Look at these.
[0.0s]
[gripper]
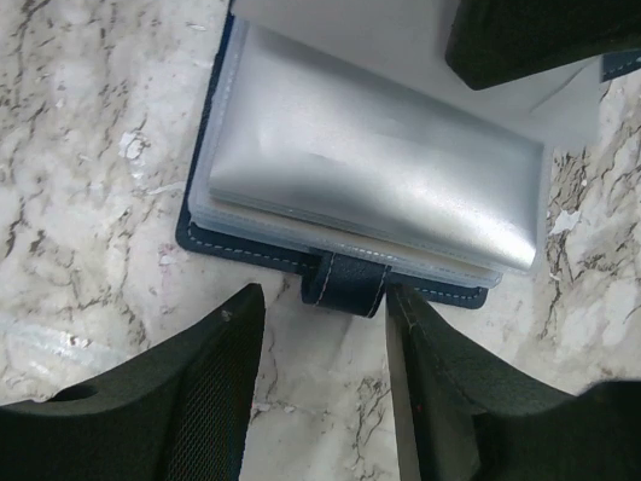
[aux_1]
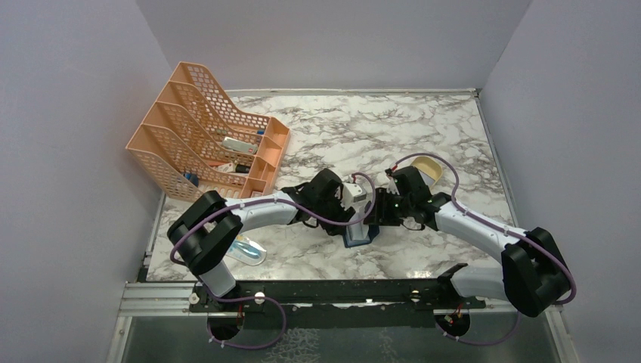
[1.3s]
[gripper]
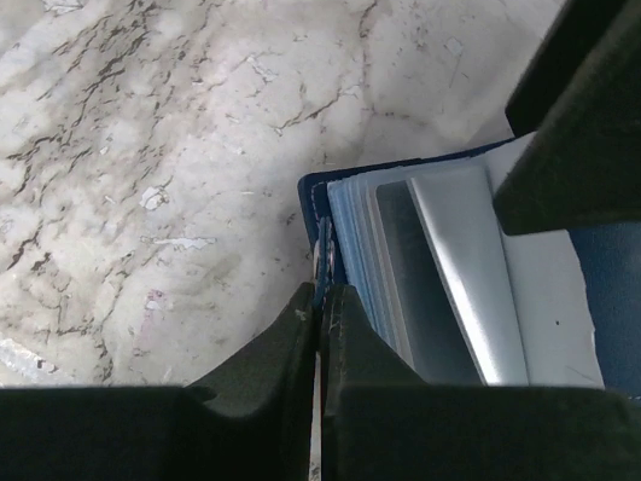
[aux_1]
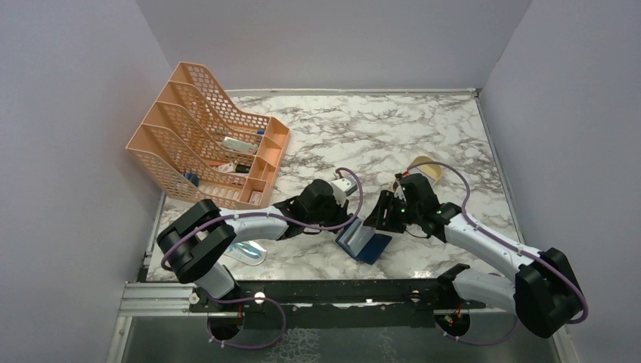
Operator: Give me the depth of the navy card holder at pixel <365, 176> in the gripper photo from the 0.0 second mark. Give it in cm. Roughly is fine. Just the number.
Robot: 13
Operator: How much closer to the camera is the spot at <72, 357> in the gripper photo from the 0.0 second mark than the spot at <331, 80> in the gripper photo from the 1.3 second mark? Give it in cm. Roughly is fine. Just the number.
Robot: 3
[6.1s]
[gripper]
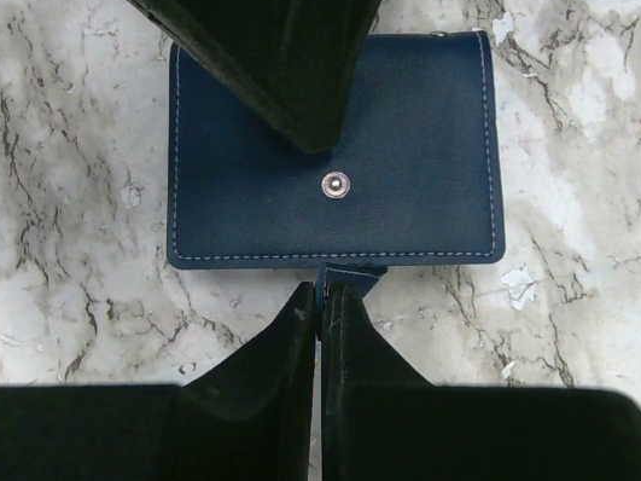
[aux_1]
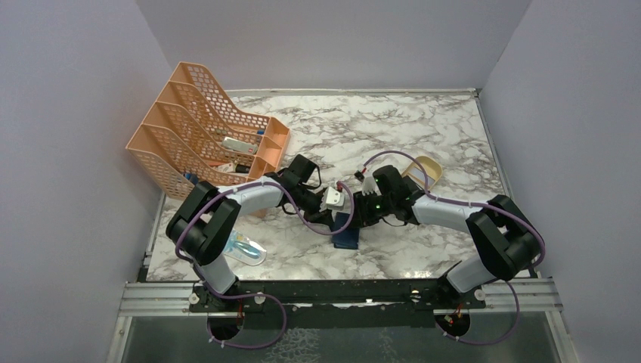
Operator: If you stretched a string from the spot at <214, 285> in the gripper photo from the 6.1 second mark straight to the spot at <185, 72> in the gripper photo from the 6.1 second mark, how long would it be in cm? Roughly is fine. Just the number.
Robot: 7
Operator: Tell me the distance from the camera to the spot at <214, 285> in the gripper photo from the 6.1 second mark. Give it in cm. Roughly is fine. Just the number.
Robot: 18
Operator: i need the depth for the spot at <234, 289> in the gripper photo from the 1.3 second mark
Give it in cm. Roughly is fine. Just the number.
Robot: 18
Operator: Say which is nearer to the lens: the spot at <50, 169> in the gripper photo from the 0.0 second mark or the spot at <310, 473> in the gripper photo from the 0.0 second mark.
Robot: spot at <50, 169> in the gripper photo from the 0.0 second mark
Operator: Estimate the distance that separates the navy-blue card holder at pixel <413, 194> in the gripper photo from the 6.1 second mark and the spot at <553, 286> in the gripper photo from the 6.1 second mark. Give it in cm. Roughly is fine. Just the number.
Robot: 7
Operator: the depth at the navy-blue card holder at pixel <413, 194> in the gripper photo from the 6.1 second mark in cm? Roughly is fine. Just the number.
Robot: 16
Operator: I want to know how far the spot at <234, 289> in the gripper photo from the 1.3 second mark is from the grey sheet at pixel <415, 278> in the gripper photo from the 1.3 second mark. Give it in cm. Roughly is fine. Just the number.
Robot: 6
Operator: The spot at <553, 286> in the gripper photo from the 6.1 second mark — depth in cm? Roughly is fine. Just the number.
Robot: 18
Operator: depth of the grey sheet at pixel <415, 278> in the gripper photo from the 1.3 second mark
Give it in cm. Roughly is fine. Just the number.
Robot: 16
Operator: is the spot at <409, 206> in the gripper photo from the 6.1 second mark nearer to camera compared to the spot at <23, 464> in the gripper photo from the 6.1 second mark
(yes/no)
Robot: No.
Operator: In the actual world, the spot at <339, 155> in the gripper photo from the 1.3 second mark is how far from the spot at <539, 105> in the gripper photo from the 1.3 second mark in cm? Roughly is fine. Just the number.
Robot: 7
